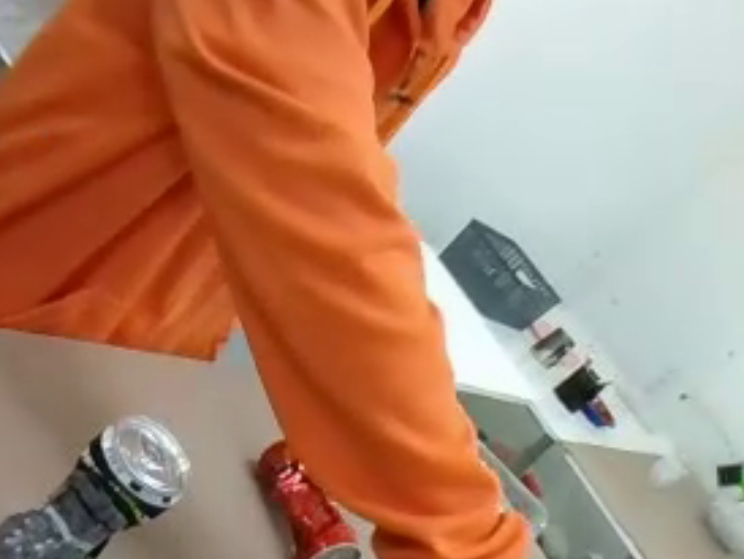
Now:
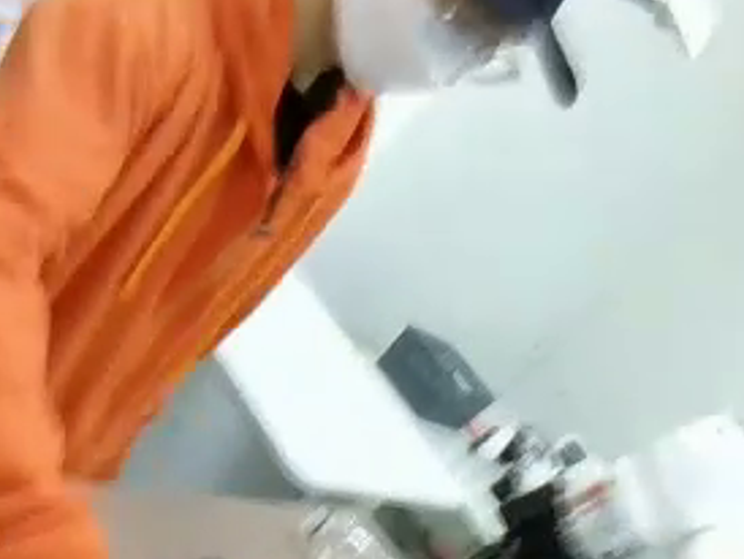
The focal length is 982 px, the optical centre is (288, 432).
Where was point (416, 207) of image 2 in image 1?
[480, 97]
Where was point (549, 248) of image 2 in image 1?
[613, 147]
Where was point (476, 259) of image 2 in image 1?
[539, 154]
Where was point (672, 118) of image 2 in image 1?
[741, 17]
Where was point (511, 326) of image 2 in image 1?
[571, 228]
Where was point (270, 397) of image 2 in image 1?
hidden
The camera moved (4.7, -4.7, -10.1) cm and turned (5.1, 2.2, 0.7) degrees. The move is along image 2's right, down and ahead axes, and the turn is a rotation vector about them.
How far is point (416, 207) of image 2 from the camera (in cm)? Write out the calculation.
Match in image 1: (480, 97)
Lens distortion: too large to triangulate
Depth ≈ 258.2 cm
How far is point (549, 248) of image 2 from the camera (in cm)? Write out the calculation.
Match in image 1: (613, 147)
Lens distortion: too large to triangulate
Depth ≈ 309.7 cm
